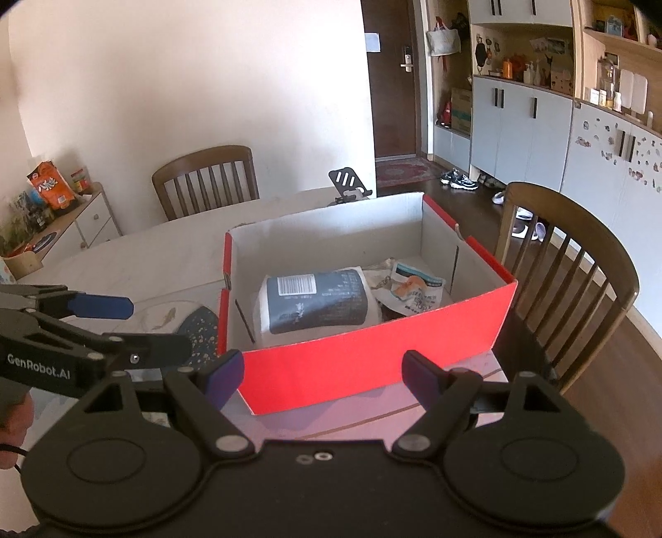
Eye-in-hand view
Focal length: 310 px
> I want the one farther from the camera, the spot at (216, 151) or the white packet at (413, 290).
The spot at (216, 151).
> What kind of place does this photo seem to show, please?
It appears to be a room in a home, with a table, chairs and cabinets.
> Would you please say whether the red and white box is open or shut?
The box is open at the top.
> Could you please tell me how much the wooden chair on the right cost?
I can't tell from the photo.
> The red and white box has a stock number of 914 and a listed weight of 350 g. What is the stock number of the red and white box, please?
It's 914.
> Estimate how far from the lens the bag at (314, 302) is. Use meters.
0.27 m.
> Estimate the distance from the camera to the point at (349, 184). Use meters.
0.59 m.
